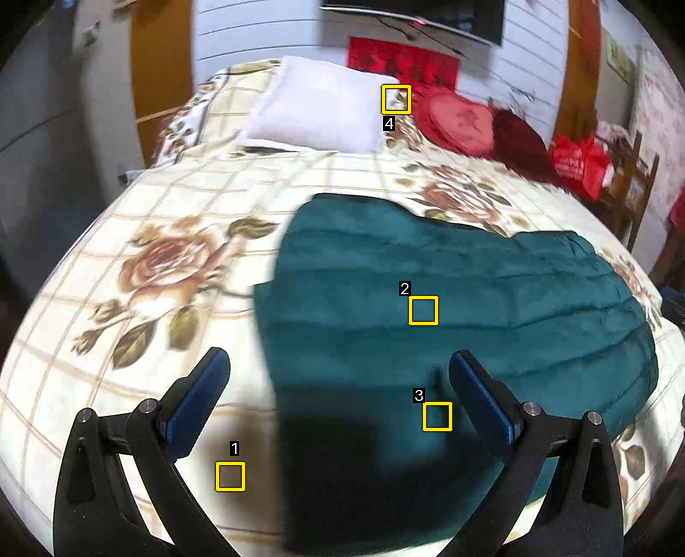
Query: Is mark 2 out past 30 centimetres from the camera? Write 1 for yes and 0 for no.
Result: 0
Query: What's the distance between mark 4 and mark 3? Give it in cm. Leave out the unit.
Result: 108.6
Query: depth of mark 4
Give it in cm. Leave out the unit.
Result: 84.5
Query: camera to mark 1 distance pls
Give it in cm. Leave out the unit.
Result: 13.7
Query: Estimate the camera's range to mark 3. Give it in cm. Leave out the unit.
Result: 11.5
